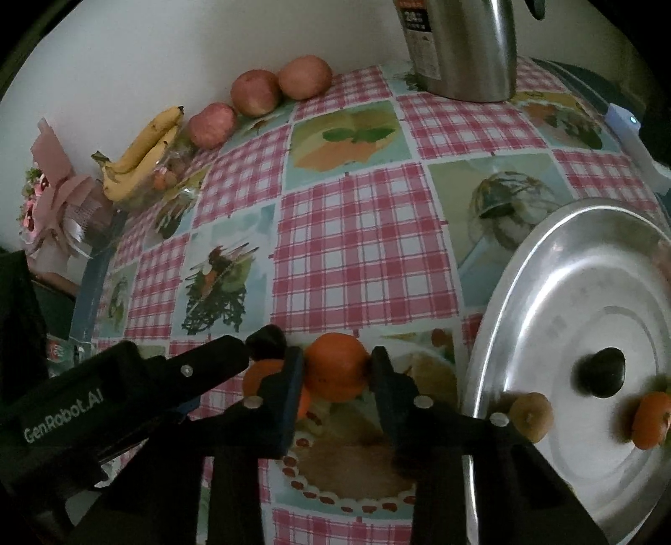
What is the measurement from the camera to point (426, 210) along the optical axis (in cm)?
16.1

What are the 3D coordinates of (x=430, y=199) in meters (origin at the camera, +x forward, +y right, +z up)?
(0.163, 0.067, 0.062)

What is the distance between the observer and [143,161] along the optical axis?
28.9 centimetres

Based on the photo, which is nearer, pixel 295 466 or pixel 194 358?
pixel 194 358

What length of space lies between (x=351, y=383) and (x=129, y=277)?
361mm

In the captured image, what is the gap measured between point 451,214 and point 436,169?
0.04 metres

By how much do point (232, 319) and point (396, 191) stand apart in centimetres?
15.7

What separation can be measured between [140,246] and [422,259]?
0.38 m

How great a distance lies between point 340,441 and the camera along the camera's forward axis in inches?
5.12

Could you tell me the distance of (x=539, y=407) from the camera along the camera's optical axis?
0.273 feet

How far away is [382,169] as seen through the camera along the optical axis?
7.34 inches

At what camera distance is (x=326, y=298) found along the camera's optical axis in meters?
0.17

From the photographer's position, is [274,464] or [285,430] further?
[274,464]

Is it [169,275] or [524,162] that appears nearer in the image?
[524,162]

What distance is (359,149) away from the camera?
20.3cm

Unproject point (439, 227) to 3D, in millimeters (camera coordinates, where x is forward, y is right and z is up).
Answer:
(154, 68, 39)

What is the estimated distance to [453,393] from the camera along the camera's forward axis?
0.390 ft

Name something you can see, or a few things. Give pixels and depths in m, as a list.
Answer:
- orange (334,366): 0.117 m
- steel plate (541,277): 0.107 m
